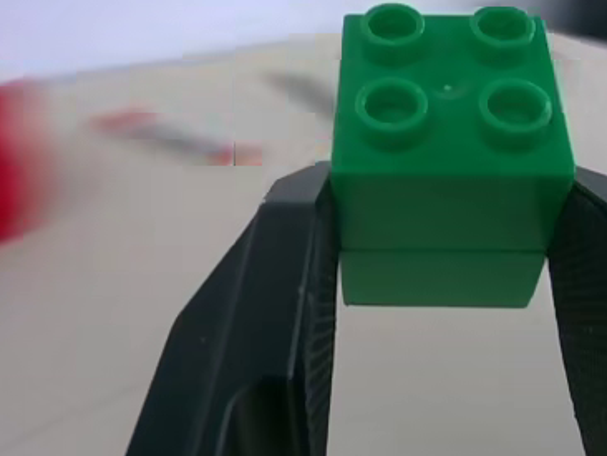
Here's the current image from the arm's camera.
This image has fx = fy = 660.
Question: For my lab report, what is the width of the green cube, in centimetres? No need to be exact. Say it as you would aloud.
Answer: Three centimetres.

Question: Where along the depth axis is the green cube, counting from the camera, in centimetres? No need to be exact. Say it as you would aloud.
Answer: Nine centimetres.

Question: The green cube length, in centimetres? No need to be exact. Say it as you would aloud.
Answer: Five centimetres.

